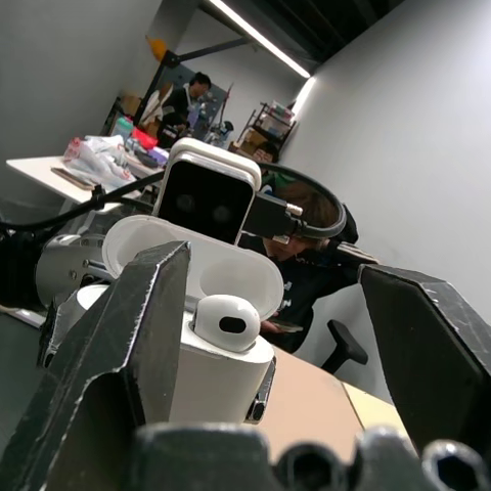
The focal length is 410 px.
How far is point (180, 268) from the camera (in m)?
0.091
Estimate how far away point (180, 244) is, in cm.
9.8
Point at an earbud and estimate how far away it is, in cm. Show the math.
Pixel: (224, 321)
Opposite edges: (194, 314), (259, 330)
Span in pixels = sqrt((259 - 194)^2 + (330 - 314)^2) = 67 px
Real span ≈ 2.3 cm
Distance = focal length * real span / span in pixels = 410 * 2.3 / 67 = 14.1 cm
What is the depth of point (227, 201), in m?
0.184
